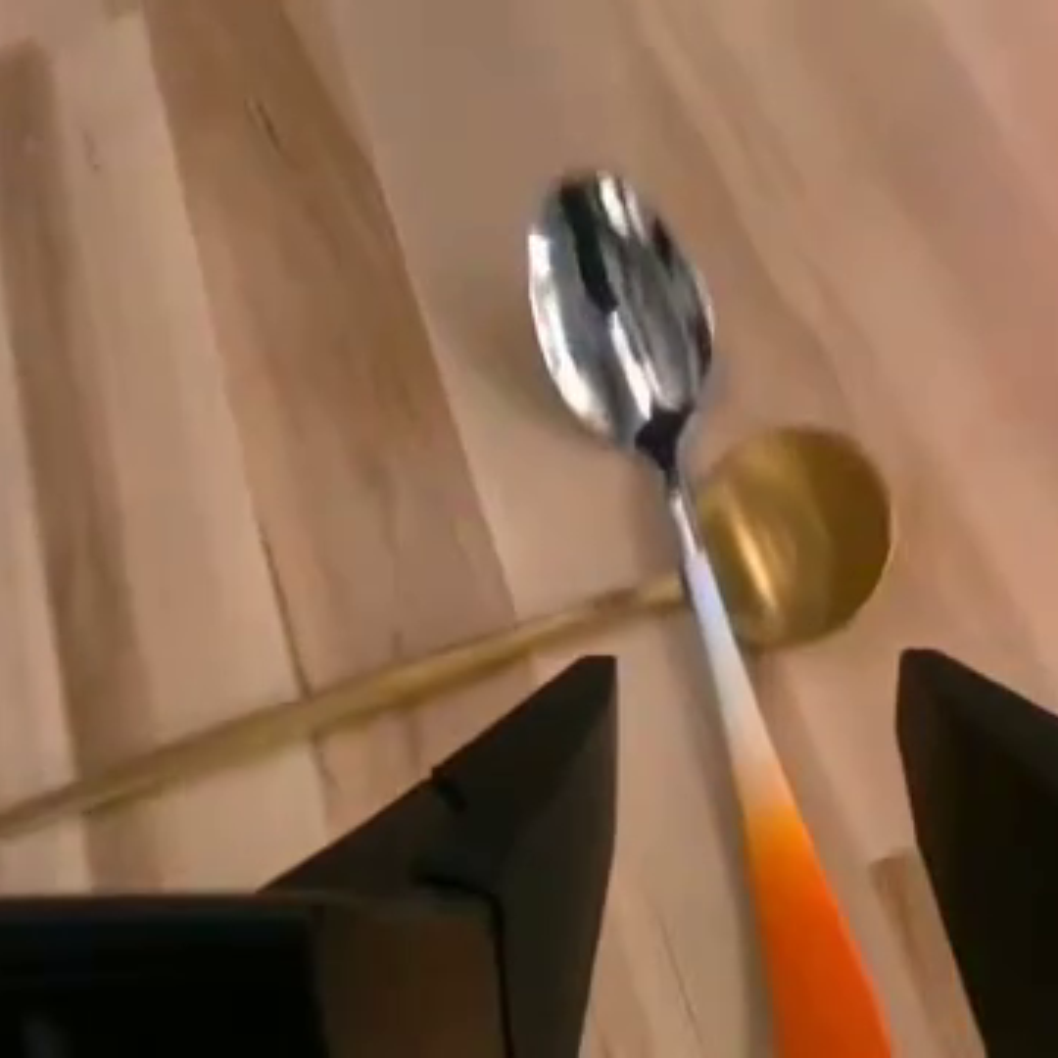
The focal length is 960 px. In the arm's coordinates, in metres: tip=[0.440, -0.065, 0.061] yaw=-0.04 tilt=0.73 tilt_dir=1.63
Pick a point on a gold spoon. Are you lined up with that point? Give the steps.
Gold spoon: pixel (803, 536)
Spot straight below the gripper: (765, 765)
Gap right in the image ≈ 0.008 m
Gap up in the image ≈ 0.040 m
Image right, in the arm's axes = (cos(yaw), sin(yaw)) = (cos(-0.04), sin(-0.04)) = (0.999, -0.040)
Image up, in the arm's axes = (-sin(yaw), cos(yaw)) = (0.040, 0.999)
Move = gap right × image right + gap up × image up = 0.008 × (0.999, -0.040) + 0.040 × (0.040, 0.999) = (0.010, 0.040) m
Goal = tip + move = (0.440, -0.065) + (0.010, 0.040) = (0.450, -0.025) m
Length of the move = √(0.010² + 0.040²) = 0.041 m
Lined up (within 0.02 m)? 0.041 ≥ 0.02, so no
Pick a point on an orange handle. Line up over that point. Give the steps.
Orange handle: pixel (780, 880)
Spot straight below the gripper: (765, 765)
Gap right in the image ≈ 0.002 m
Gap up in the image ≈ -0.020 m
Image right, in the arm's axes = (cos(yaw), sin(yaw)) = (cos(-0.04), sin(-0.04)) = (0.999, -0.040)
Image up, in the arm's axes = (-sin(yaw), cos(yaw)) = (0.040, 0.999)
Move = gap right × image right + gap up × image up = 0.002 × (0.999, -0.040) + (-0.020) × (0.040, 0.999) = (0.001, -0.020) m
Goal = tip + move = (0.440, -0.065) + (0.001, -0.020) = (0.441, -0.085) m
Length of the move = √(0.001² + (-0.020)²) = 0.02002 m
Already lined up (within 0.02 m)? 0.02002 ≥ 0.02, so no
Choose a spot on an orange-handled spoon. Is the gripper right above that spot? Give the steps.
Orange-handled spoon: pixel (653, 324)
Spot straight below the gripper: (765, 765)
Gap right in the image ≈ -0.020 m
Gap up in the image ≈ 0.081 m
Image right, in the arm's axes = (cos(yaw), sin(yaw)) = (cos(-0.04), sin(-0.04)) = (0.999, -0.040)
Image up, in the arm's axes = (-sin(yaw), cos(yaw)) = (0.040, 0.999)
Move = gap right × image right + gap up × image up = -0.020 × (0.999, -0.040) + 0.081 × (0.040, 0.999) = (-0.017, 0.082) m
Goal = tip + move = (0.440, -0.065) + (-0.017, 0.082) = (0.423, 0.017) m
Length of the move = √((-0.017)² + 0.082²) = 0.084 m
Lined up (within 0.02 m)? 0.084 ≥ 0.02, so no
